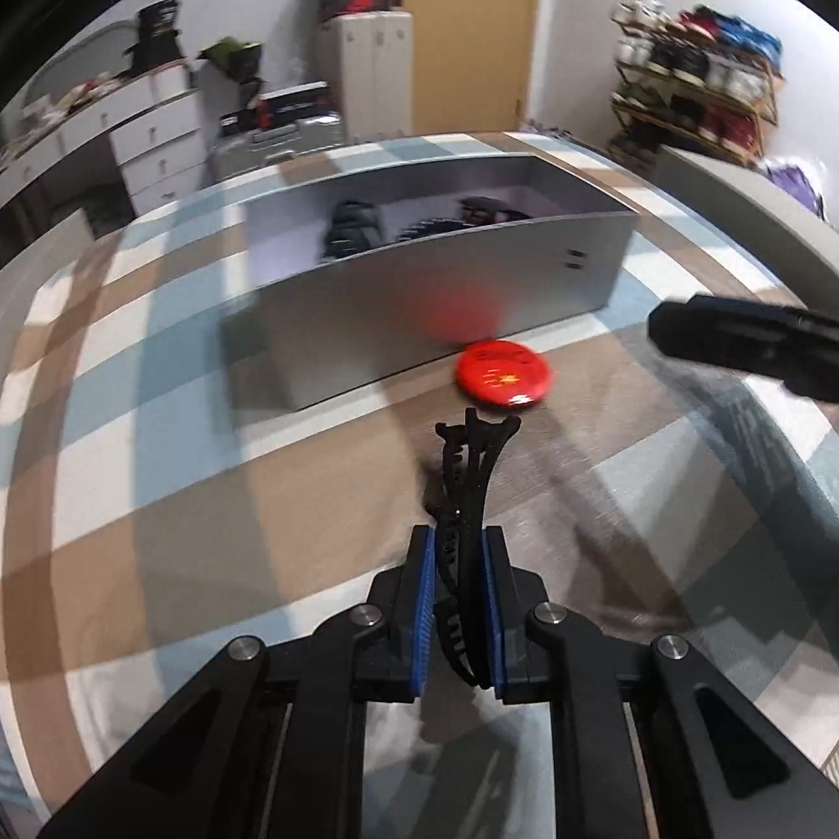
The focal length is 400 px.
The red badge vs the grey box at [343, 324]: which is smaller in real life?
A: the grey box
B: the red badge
B: the red badge
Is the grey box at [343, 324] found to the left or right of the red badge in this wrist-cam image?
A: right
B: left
B: left
